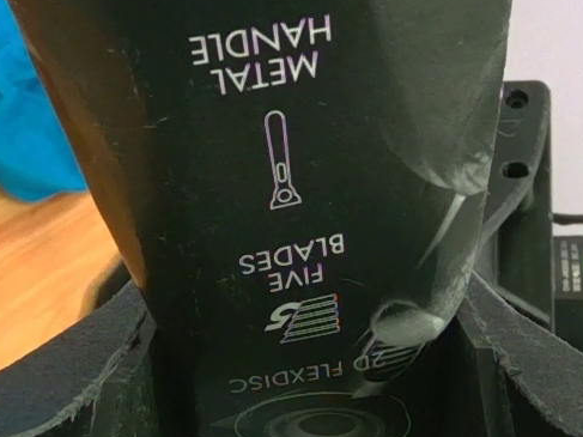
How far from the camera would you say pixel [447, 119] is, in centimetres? 8.1
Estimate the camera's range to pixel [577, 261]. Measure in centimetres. 29.6
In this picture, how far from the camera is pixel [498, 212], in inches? 8.4
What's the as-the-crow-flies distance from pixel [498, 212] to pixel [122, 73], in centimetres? 16.1
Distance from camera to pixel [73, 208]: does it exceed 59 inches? Nope
